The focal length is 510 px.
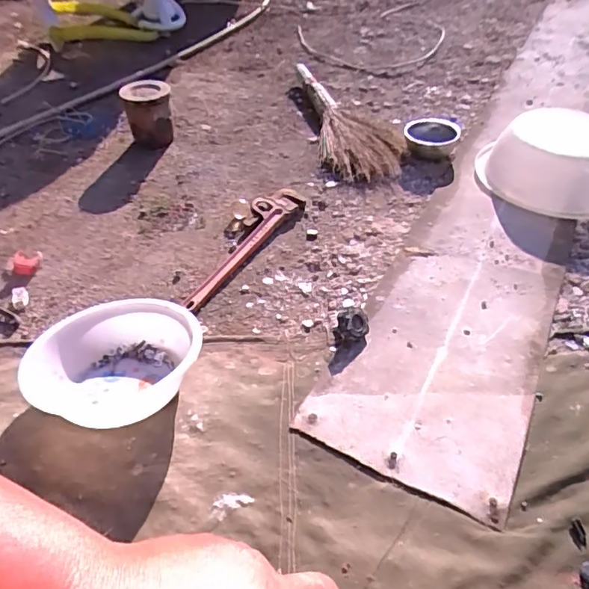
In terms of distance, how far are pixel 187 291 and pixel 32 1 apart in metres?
2.108

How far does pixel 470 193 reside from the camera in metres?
1.044

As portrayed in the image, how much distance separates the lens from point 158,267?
1030 mm

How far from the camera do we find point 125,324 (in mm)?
848

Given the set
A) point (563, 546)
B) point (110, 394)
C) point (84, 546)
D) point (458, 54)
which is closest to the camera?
point (84, 546)

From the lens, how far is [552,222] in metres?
0.987

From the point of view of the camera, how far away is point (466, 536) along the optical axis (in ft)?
1.994

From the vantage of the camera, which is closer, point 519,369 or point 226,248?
point 519,369

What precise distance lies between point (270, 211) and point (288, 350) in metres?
0.357

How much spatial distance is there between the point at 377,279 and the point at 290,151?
0.505m

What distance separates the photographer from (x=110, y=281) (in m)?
1.004

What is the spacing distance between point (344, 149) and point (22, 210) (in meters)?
0.772

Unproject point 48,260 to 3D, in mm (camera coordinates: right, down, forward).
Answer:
(-515, -71, 1066)

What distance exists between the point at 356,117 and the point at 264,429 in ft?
2.749

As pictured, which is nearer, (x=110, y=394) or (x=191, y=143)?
(x=110, y=394)

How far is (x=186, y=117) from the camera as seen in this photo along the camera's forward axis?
4.734 feet

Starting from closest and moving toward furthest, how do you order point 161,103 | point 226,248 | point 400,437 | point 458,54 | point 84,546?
1. point 84,546
2. point 400,437
3. point 226,248
4. point 161,103
5. point 458,54

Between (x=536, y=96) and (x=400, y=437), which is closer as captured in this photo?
(x=400, y=437)

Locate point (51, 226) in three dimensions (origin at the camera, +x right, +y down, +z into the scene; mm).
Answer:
(-551, -154, 1157)

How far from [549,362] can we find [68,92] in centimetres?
160.9

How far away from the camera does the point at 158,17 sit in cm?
187.6

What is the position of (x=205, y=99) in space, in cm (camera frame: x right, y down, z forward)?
(-26.6, -58.2, 151.8)

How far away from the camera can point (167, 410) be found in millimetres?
759
